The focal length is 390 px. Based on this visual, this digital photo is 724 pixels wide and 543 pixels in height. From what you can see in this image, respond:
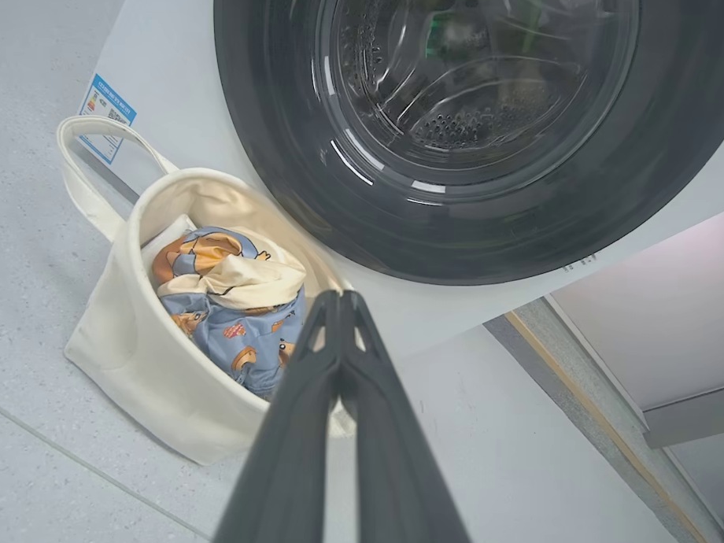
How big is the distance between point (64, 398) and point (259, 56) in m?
0.432

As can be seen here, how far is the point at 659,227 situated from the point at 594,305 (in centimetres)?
139.6

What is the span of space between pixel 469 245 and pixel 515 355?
3.508 ft

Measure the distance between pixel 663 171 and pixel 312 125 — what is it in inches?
14.17

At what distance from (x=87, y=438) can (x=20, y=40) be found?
64.3 cm

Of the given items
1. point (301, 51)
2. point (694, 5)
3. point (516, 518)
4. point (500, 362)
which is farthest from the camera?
point (500, 362)

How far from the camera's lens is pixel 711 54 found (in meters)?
0.306

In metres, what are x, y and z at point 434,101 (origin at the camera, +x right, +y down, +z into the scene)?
(0.082, -0.194, 0.432)

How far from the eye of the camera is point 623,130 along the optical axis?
1.186ft

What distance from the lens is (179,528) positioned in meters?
0.437

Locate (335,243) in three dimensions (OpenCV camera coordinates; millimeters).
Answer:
(-33, -36, 495)

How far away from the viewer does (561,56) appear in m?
0.364

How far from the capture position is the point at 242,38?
0.378 meters

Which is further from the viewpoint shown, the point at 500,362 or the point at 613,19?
the point at 500,362

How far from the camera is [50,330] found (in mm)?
437

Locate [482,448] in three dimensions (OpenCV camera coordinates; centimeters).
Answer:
(30.3, 44.6, 98.3)

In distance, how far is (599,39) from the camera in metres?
0.342

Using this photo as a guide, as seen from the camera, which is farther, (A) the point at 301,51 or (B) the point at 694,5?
(A) the point at 301,51

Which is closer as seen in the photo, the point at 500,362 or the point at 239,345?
the point at 239,345

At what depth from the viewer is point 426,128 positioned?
1.474ft

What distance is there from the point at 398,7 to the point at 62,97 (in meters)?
0.560

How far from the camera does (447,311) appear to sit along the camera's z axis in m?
0.573

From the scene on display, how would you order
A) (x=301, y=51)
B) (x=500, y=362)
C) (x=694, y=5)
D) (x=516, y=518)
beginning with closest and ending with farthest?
1. (x=694, y=5)
2. (x=301, y=51)
3. (x=516, y=518)
4. (x=500, y=362)
